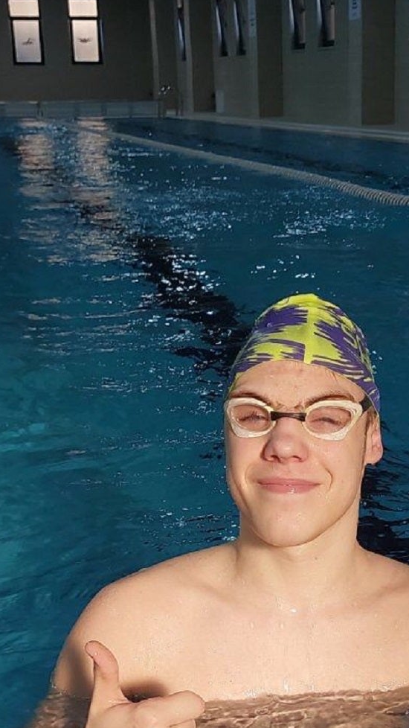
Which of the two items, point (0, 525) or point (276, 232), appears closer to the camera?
point (0, 525)

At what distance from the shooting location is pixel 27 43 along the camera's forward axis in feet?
118

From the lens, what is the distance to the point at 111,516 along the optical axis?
4.27 m

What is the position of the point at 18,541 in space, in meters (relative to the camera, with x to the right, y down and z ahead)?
(-0.67, 0.65, 4.11)

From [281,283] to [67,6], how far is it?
30.4 metres

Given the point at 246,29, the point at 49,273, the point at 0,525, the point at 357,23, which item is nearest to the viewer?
the point at 0,525

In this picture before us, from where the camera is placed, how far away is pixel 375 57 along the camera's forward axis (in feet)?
65.4

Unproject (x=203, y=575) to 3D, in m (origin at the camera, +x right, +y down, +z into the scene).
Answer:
(0.00, 0.41, 2.17)

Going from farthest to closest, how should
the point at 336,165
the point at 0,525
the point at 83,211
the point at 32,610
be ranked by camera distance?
the point at 336,165 → the point at 83,211 → the point at 0,525 → the point at 32,610

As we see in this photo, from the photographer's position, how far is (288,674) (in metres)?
2.15

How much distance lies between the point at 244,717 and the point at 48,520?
220cm

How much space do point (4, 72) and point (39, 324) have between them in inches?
1184

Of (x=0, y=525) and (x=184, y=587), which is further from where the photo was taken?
(x=0, y=525)

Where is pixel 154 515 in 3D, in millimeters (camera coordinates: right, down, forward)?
(-191, 575, 4256)

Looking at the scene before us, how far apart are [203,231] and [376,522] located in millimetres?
6923

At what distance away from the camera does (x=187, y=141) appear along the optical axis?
22094mm

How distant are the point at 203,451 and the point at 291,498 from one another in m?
2.99

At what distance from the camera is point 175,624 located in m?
2.14

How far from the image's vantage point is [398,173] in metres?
14.0

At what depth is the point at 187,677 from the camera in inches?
84.3

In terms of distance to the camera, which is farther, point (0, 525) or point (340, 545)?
point (0, 525)

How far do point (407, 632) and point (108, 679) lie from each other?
711 millimetres

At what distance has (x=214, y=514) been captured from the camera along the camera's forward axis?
4219mm
